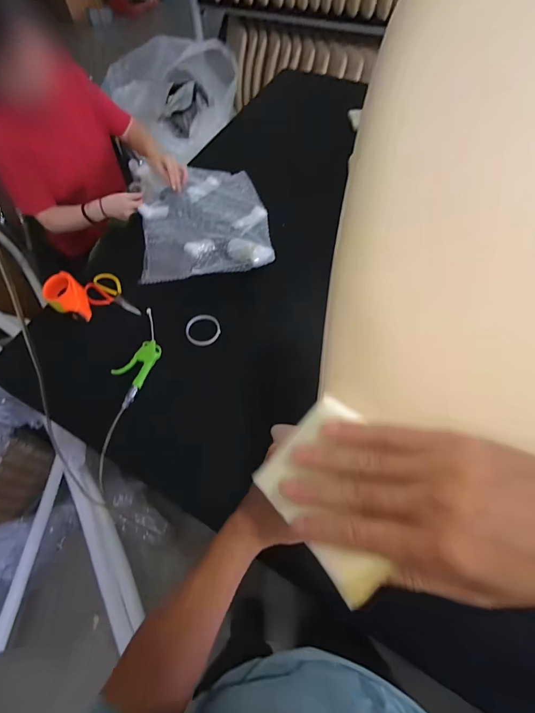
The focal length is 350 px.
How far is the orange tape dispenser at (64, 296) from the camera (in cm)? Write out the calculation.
Endpoints: (44, 282), (91, 316)
Real size ≈ 15.0 cm
Size in the image = sqrt((91 - 44)^2 + (316 - 282)^2) = 58 px
Distance from the camera = focal length * real size / size in the image = 350 * 15.0 / 58 = 90.5 cm
